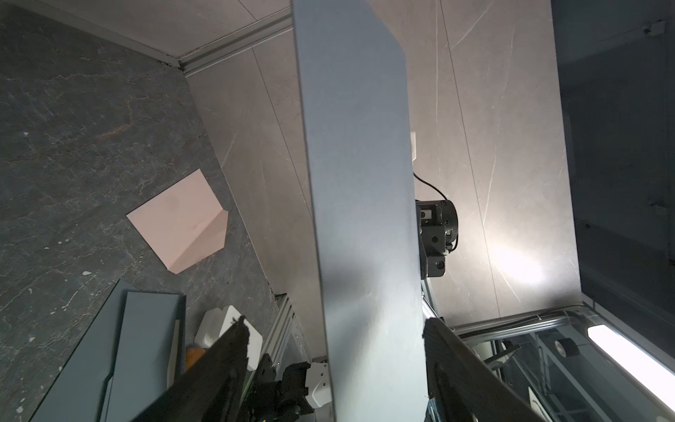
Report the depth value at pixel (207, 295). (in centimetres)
49.8 cm.
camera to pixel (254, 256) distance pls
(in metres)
0.716 m.
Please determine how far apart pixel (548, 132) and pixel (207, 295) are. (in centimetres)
93.5 cm.
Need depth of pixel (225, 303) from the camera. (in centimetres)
54.0 cm.
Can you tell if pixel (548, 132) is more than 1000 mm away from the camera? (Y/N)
N.
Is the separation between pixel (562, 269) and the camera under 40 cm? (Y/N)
N.
